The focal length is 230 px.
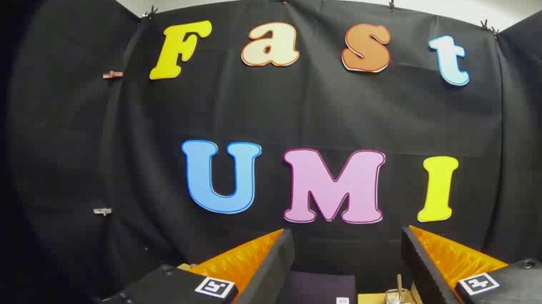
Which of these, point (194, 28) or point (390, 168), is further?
point (194, 28)

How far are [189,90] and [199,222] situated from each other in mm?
602

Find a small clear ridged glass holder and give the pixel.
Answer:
(397, 302)

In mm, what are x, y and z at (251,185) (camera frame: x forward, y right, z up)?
(853, -76, -137)

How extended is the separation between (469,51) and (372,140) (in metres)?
0.785

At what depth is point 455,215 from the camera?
689mm

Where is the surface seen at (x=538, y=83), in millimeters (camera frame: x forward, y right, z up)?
(488, 1189, 350)

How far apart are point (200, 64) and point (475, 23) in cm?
153.2

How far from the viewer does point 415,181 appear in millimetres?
735

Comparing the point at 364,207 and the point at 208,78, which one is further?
the point at 208,78

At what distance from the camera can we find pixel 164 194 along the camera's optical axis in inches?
36.29

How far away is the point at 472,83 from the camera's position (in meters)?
0.721

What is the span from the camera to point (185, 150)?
0.916 metres

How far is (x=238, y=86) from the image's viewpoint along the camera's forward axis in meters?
0.895

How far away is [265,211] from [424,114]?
745mm

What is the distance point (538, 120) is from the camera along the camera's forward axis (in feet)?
1.659

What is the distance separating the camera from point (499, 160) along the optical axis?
0.664 m
